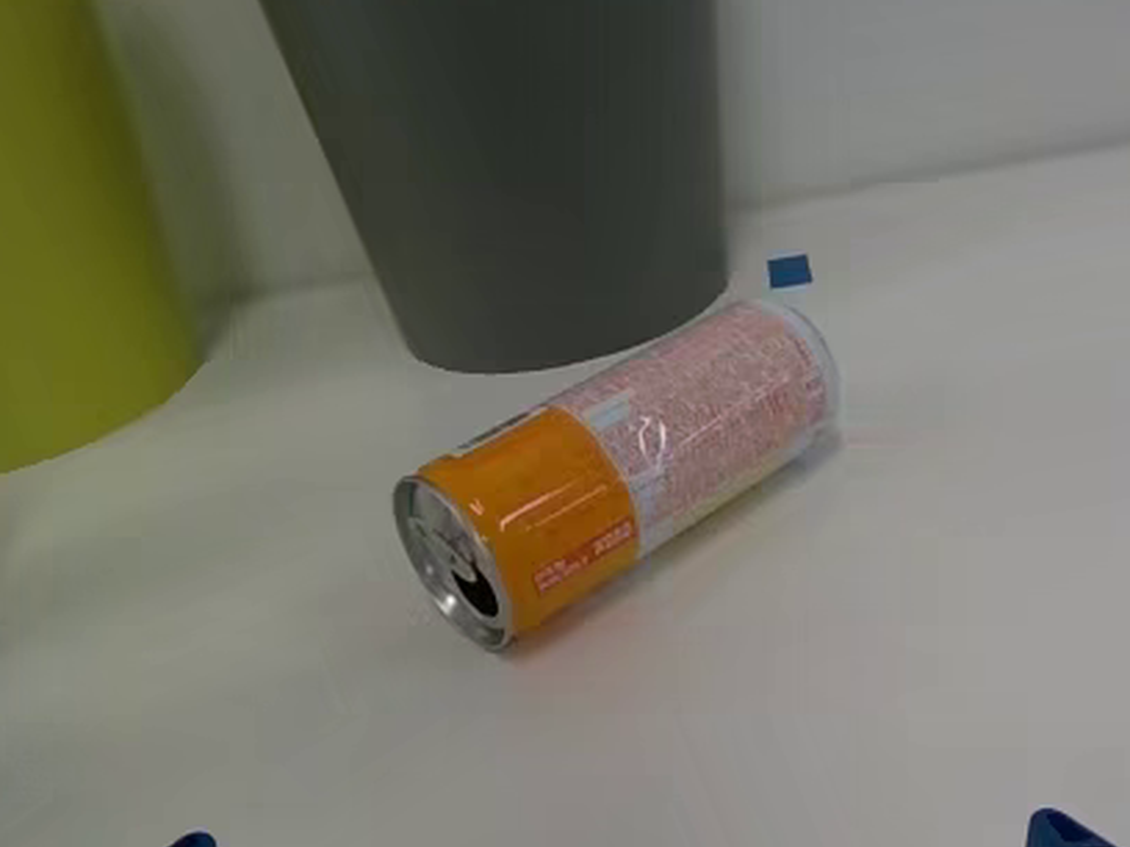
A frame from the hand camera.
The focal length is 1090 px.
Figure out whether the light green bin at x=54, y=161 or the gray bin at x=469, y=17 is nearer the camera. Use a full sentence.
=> Between the gray bin at x=469, y=17 and the light green bin at x=54, y=161, the one closer to the camera is the gray bin.
